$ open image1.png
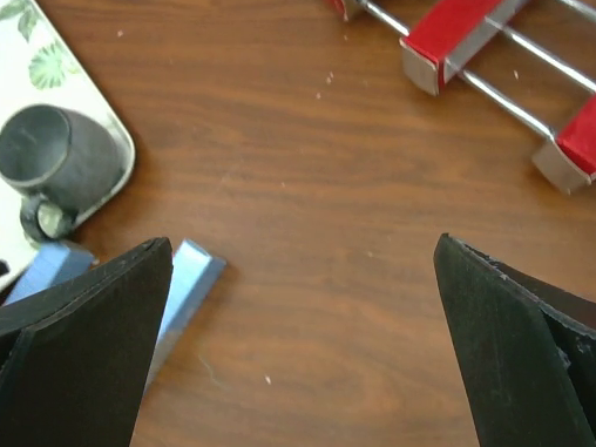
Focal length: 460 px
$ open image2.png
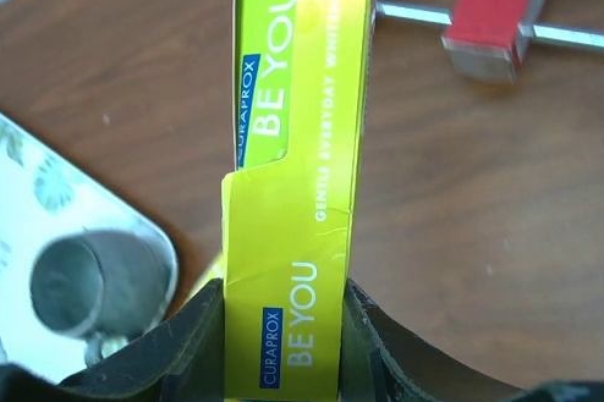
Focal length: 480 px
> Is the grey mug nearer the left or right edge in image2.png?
Left
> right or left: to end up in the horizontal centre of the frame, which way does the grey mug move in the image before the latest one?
Right
